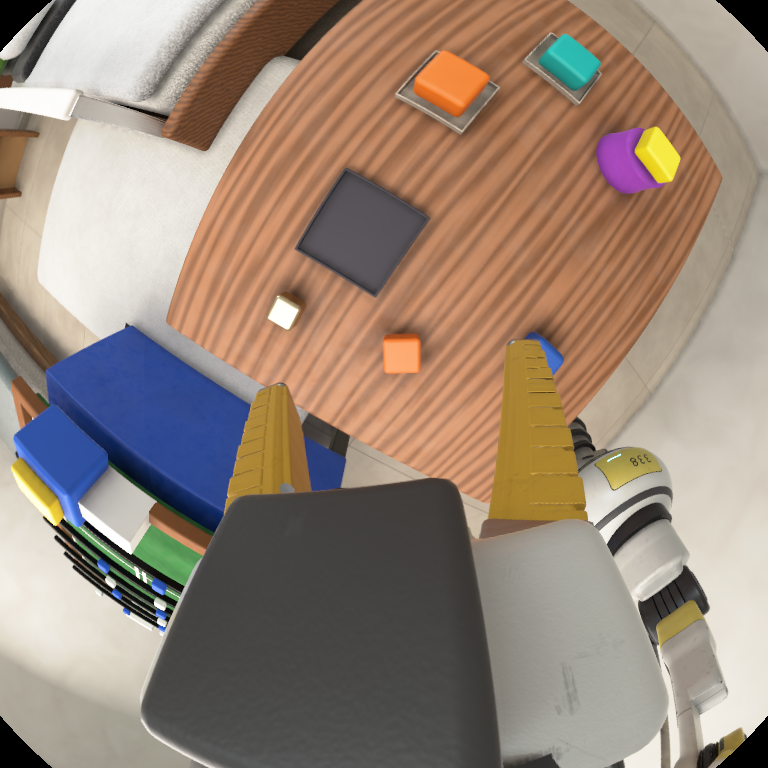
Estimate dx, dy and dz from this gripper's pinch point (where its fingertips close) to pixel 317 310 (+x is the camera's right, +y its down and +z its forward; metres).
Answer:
(-0.099, -0.101, 0.239)

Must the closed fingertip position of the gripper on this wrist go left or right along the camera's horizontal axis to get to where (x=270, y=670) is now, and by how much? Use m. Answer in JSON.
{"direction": "left", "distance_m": 0.017}

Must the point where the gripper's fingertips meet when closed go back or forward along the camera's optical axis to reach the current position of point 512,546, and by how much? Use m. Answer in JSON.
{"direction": "back", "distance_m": 0.127}

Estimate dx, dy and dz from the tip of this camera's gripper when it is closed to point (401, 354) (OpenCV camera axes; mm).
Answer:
(15, -38, 231)

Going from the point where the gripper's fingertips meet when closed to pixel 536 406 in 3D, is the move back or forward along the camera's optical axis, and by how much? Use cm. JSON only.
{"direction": "back", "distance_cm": 7.6}

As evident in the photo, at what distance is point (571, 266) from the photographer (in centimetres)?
36.3

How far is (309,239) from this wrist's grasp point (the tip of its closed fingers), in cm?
28.9

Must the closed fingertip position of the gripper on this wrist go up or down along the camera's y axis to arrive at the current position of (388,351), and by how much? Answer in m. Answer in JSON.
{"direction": "up", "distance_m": 0.042}

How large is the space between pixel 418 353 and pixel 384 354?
0.147 ft

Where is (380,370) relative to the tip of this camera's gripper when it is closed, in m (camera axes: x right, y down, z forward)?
(-0.013, -0.019, 0.275)

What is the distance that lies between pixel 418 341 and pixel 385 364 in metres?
0.054

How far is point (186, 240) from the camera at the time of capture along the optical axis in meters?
0.871

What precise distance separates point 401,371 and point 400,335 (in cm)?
4.8

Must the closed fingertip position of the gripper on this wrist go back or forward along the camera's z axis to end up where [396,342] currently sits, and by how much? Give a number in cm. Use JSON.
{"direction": "forward", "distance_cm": 22.5}

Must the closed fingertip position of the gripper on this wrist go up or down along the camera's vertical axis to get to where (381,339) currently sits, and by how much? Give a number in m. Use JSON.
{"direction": "up", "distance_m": 0.062}

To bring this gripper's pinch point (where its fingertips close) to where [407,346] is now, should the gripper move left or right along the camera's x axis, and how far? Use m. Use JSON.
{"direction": "right", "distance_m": 0.023}

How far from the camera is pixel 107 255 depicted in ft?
2.849

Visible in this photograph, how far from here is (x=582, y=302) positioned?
0.384 meters

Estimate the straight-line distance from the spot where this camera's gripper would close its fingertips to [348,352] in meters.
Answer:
0.274

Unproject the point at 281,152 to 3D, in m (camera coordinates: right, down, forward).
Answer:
(-0.137, -0.309, 0.311)
